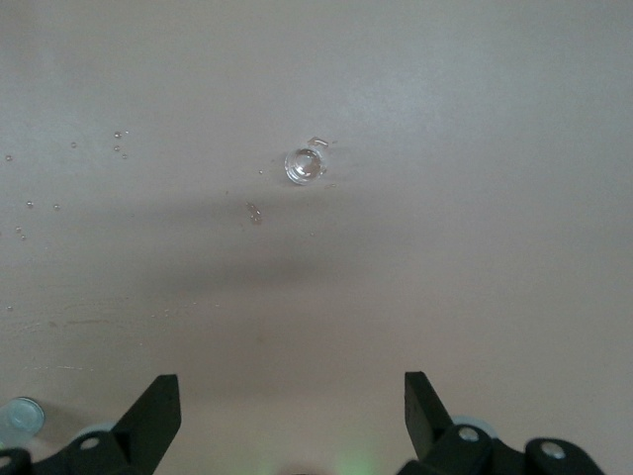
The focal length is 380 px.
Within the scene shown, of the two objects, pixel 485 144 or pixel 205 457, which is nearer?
pixel 485 144

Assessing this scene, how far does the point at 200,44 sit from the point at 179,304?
0.387m

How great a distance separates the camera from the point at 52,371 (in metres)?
0.649

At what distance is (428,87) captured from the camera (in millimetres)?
521

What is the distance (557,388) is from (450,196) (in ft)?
1.222

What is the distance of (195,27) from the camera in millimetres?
513

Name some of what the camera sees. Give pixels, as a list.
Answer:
- clear cup (304,165)

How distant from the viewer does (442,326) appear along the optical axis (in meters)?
0.603

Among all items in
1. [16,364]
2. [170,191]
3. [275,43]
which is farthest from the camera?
[16,364]

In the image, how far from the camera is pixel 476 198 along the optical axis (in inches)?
21.80

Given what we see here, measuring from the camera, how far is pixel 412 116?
530 mm

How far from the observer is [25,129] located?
0.554 m

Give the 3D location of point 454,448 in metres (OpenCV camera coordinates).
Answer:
(0.036, 0.055, 0.100)

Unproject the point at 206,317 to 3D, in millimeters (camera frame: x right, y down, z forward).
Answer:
(-181, 126, 615)

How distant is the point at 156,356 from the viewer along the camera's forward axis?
0.635 m

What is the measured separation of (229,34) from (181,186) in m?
0.222

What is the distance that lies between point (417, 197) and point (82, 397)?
65.6cm

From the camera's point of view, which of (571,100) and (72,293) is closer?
(571,100)
